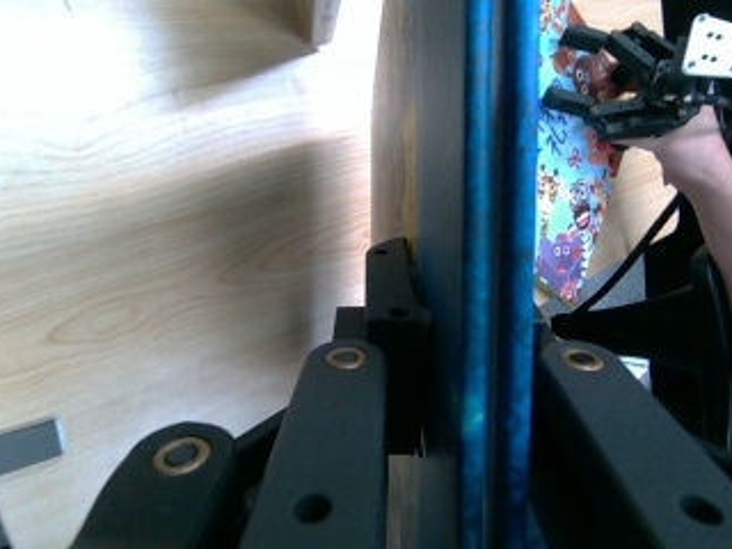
Q: Would you say the blue book located at (x=486, y=229) or the spot at (x=412, y=202) is farther from the camera?
(A) the blue book located at (x=486, y=229)
(B) the spot at (x=412, y=202)
A: B
Q: Work out how far the spot at (x=81, y=264) is from the camera's viewpoint.
(A) 7 inches
(B) 11 inches
A: B
Q: Tell me which of the spot at (x=131, y=401) and the spot at (x=353, y=428) sits nearer to the lens.
(A) the spot at (x=353, y=428)
(B) the spot at (x=131, y=401)
A: A
